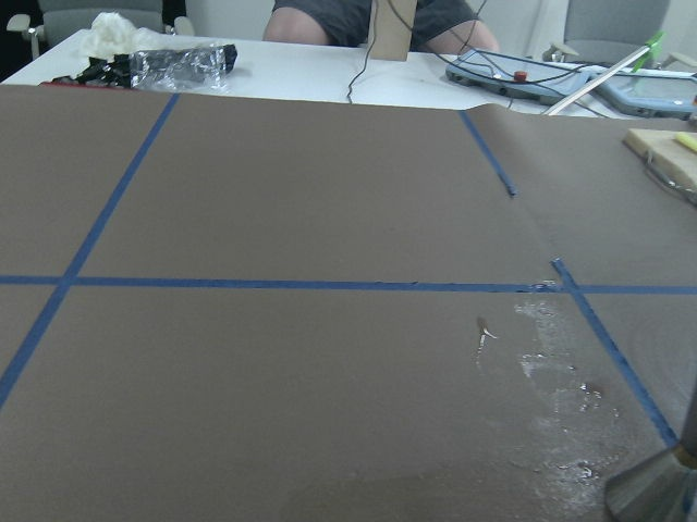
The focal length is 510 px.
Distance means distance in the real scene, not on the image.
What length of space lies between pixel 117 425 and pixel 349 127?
0.476 meters

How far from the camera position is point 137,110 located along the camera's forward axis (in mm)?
648

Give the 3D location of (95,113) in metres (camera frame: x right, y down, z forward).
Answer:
(-0.315, -0.187, 0.628)

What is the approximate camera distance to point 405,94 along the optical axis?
1094 millimetres

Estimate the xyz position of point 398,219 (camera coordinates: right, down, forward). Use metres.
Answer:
(0.047, -0.043, 0.490)

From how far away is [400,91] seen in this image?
3.598 feet

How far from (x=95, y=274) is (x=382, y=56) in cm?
106.1

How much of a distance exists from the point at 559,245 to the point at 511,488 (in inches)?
10.49

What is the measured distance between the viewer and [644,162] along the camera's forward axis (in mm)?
641

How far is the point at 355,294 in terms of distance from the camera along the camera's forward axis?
15.65 inches

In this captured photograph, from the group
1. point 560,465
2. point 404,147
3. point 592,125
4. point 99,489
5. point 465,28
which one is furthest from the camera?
point 465,28

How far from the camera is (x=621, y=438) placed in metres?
0.309

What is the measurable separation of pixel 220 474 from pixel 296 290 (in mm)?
157

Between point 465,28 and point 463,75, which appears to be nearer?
point 463,75

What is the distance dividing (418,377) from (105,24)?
3.611ft

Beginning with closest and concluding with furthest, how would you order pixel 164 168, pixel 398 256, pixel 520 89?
pixel 398 256 < pixel 164 168 < pixel 520 89

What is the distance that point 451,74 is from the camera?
3.884 ft

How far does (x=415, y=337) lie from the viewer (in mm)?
364

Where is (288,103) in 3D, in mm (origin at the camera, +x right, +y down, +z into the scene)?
(-85, -224, 709)

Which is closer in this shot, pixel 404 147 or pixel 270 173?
pixel 270 173

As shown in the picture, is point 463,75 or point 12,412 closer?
point 12,412

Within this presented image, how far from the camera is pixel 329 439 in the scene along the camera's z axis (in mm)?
293
